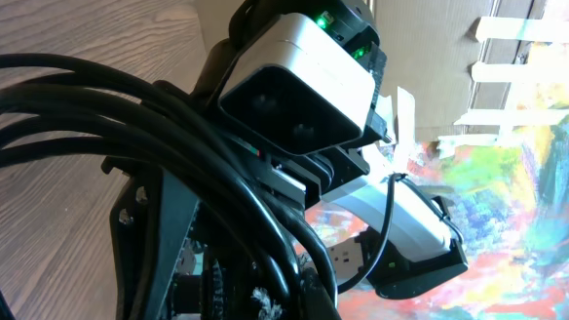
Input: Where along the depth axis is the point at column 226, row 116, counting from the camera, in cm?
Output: about 12.1 cm
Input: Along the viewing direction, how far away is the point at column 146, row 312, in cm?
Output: about 10.5 cm
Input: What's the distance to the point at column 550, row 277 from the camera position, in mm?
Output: about 1422 mm
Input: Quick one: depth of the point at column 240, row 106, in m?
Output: about 0.112 m
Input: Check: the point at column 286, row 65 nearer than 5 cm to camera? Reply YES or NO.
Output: NO
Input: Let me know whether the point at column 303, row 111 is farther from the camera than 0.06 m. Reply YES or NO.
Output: YES
